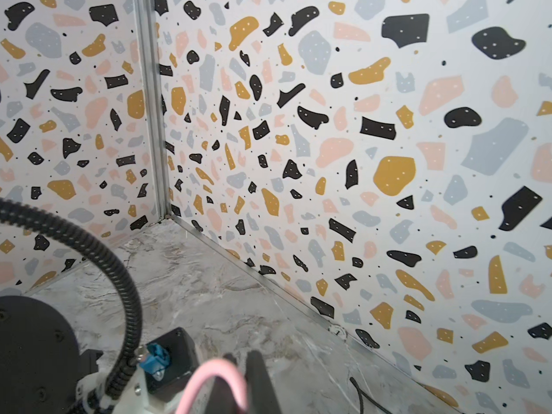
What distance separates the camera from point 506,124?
0.39 meters

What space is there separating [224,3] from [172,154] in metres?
0.38

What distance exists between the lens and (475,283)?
18.61 inches

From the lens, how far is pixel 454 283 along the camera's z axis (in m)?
0.49

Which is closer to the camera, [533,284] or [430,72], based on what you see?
[430,72]

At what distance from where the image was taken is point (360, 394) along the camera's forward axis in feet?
1.74

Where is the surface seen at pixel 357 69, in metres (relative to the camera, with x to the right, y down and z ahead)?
(0.118, -0.192, 0.449)

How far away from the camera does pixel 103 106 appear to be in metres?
0.63

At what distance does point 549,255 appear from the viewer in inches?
16.16

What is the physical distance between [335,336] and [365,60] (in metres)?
0.49

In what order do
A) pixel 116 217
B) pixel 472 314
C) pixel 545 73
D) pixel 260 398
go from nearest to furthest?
1. pixel 260 398
2. pixel 545 73
3. pixel 472 314
4. pixel 116 217

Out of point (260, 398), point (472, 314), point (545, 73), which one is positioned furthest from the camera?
point (472, 314)

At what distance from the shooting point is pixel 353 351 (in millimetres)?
597

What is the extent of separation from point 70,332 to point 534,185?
49.1 centimetres

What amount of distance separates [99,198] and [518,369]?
86.7 cm

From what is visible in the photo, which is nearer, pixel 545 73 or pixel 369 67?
pixel 545 73

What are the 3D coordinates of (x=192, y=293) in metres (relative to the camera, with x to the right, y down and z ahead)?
(-0.189, 0.179, 0.641)

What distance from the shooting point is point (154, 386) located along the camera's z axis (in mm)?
177

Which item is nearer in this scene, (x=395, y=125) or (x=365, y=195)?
(x=395, y=125)

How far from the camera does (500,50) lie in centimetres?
36.3

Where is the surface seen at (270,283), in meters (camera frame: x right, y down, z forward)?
(-0.017, 0.173, 0.717)

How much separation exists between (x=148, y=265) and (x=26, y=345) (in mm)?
601

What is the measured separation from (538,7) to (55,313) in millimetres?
497
